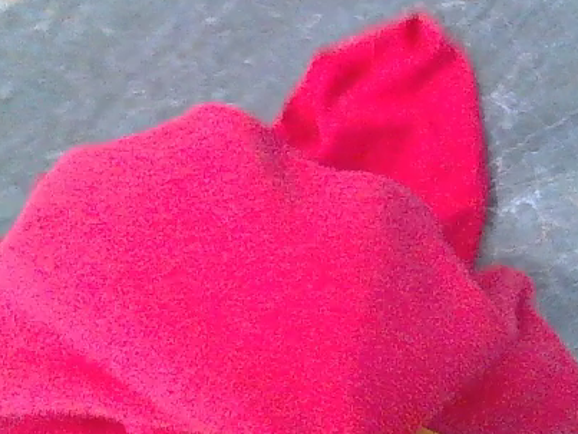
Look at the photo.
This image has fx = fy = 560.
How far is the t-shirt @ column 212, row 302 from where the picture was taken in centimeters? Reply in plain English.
Estimated at 8.8 centimetres.
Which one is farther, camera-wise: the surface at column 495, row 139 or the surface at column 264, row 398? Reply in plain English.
It would be the surface at column 495, row 139.
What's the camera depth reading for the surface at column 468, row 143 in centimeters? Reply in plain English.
Depth: 35.1 centimetres.
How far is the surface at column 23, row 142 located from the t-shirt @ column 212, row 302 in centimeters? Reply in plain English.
I get 63.4 centimetres.
